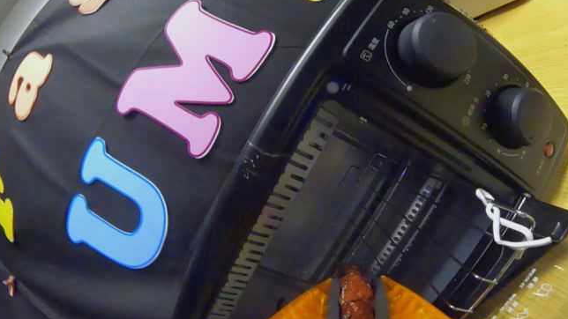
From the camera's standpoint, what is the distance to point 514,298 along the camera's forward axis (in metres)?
0.115

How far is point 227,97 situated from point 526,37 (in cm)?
60.9

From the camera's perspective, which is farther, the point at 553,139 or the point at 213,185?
the point at 213,185

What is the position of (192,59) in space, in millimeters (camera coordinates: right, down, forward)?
(-243, -282, 667)

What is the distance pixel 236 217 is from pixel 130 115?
0.690 m

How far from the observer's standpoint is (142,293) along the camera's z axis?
647 mm

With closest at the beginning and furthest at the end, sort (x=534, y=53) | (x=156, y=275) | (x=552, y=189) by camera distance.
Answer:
1. (x=552, y=189)
2. (x=534, y=53)
3. (x=156, y=275)

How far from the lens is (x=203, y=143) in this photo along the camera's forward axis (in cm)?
67.4

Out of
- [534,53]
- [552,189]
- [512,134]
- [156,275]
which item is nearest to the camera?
[512,134]

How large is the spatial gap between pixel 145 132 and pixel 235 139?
24.5 centimetres

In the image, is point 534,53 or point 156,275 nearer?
point 534,53

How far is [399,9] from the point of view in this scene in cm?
10.6

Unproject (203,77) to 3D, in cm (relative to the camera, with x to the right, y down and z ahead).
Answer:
(-20.7, -22.7, 66.8)

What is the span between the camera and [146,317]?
0.632 m

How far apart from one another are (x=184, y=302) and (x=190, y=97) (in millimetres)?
622

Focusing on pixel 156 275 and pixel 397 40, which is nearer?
pixel 397 40

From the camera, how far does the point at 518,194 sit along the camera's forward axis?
0.402 feet

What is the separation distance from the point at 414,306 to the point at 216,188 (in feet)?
2.014

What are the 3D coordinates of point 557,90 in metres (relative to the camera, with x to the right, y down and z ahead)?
(0.223, -0.071, 0.154)

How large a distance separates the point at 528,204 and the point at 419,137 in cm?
8.3

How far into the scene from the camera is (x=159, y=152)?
673 mm

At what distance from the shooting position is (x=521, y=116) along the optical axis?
9.7 centimetres

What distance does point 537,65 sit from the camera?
0.189m
